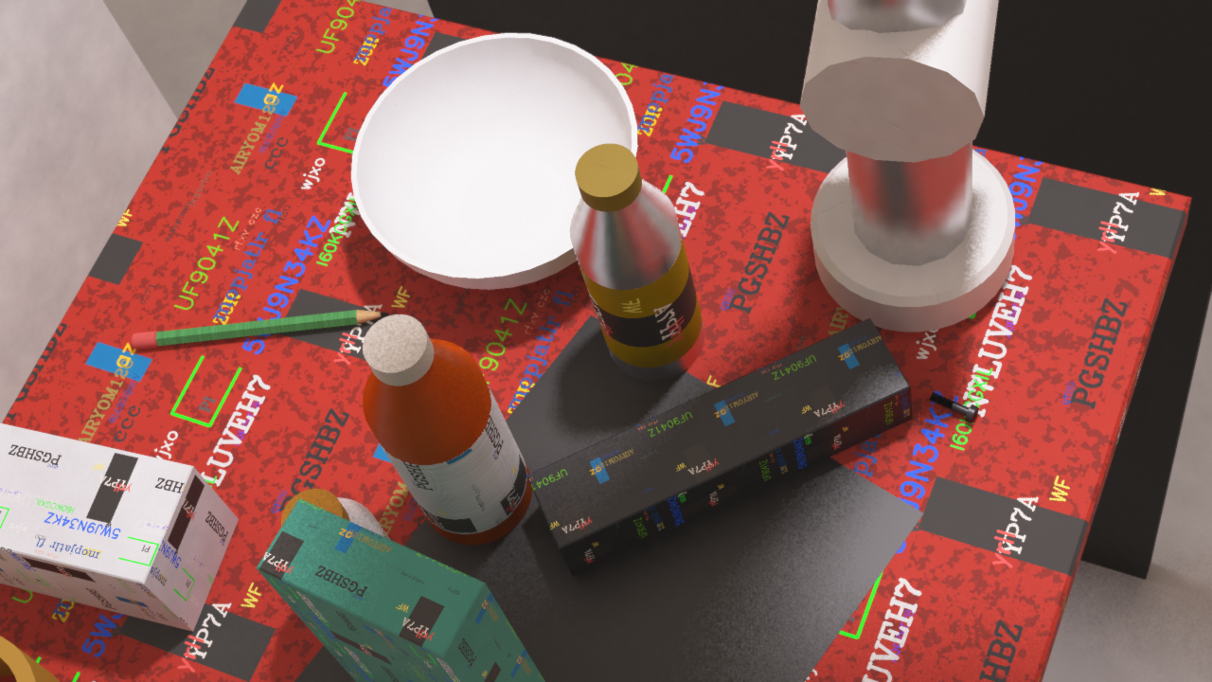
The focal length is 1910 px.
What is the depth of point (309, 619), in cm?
86.0
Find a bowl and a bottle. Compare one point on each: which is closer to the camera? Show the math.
Bowl: at (487, 157), depth ≈ 110.4 cm
Bottle: at (443, 432), depth ≈ 88.9 cm
Compare the depths: 88.9 < 110.4
Answer: bottle
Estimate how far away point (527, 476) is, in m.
0.966
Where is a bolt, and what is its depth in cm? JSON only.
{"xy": [956, 407], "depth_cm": 97.8}
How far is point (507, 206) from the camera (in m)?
1.087
